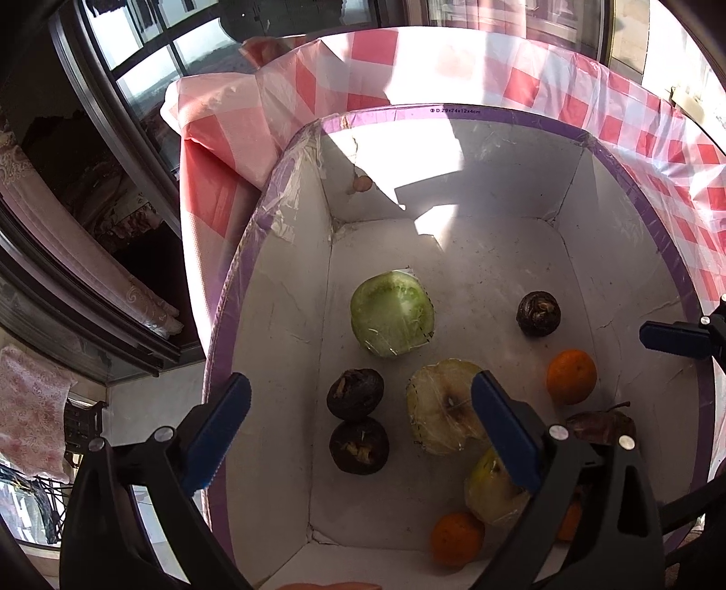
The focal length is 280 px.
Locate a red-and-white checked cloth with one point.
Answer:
(635, 118)

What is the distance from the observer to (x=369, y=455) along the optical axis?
15.8 cm

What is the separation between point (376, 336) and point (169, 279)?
1.427 meters

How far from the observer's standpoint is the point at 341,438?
171 mm

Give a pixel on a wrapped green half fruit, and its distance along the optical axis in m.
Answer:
(393, 313), 0.190 m

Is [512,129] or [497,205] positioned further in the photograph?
[497,205]

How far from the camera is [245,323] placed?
12.9cm

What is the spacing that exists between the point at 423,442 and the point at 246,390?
11.1 cm

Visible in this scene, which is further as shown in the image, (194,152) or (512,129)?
(512,129)

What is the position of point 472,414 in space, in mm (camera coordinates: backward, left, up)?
(-155, -69, -72)

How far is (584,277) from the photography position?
200mm

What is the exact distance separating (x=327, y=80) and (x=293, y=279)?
26.9cm

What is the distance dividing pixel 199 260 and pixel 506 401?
13.9 cm

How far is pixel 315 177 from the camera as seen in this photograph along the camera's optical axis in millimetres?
209

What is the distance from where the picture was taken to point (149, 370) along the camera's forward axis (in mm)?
960

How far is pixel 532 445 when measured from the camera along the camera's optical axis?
0.062 metres

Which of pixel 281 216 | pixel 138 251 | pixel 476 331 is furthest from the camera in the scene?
pixel 138 251

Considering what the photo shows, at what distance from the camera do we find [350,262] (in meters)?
0.256

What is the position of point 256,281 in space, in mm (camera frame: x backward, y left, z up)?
(-140, 55, 9)
